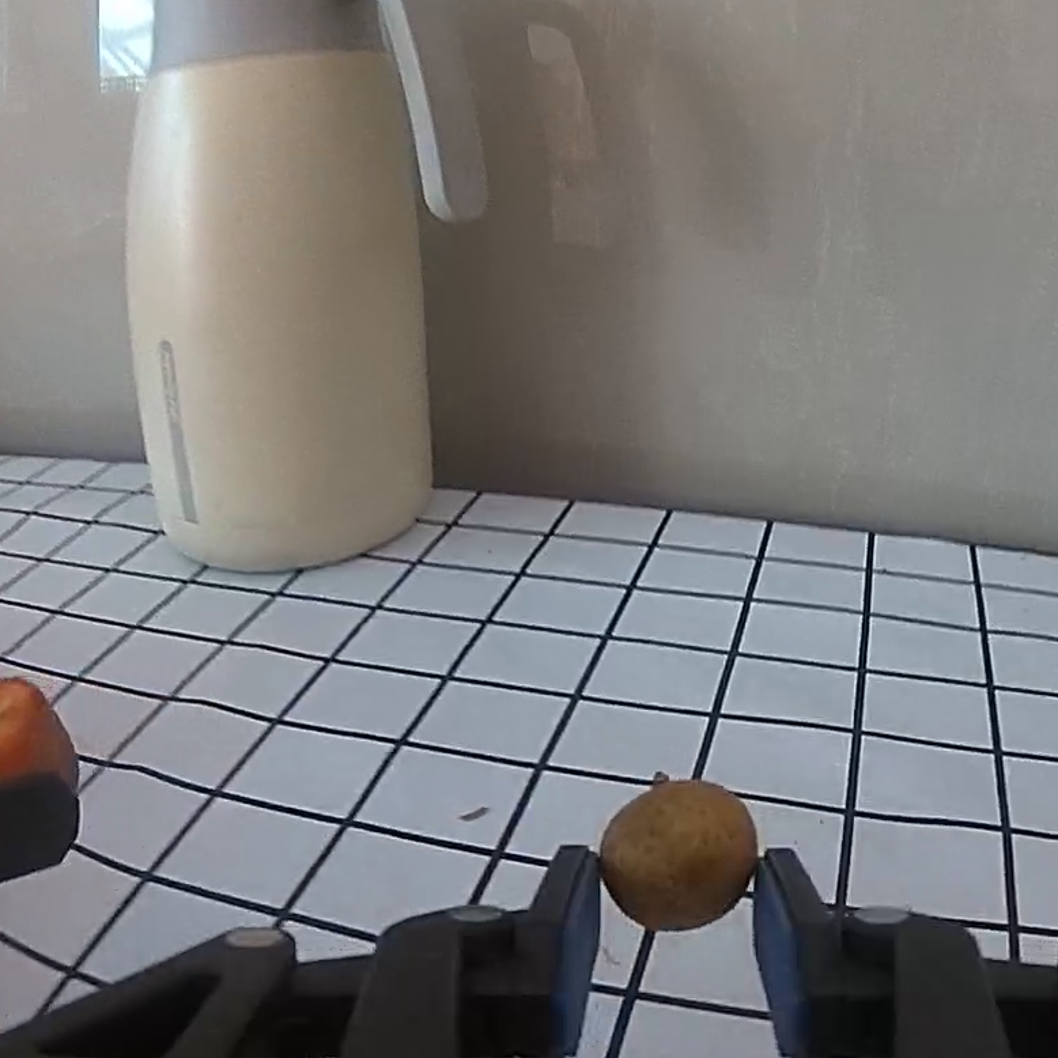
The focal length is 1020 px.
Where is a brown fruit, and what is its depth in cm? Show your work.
Location: (683, 847)
Endpoints: (638, 796), (723, 914)
Size in the image = √((723 − 638)² + (914 − 796)²) = 145 px
True size ≈ 2.1 cm
Depth = focal length × true size / size in the image = 1020 × 2.1 / 145 = 14.8 cm
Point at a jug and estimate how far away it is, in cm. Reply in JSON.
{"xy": [305, 93], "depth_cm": 33.8}
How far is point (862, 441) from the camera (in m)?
0.49
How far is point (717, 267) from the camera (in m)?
0.46
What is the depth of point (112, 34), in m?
0.45
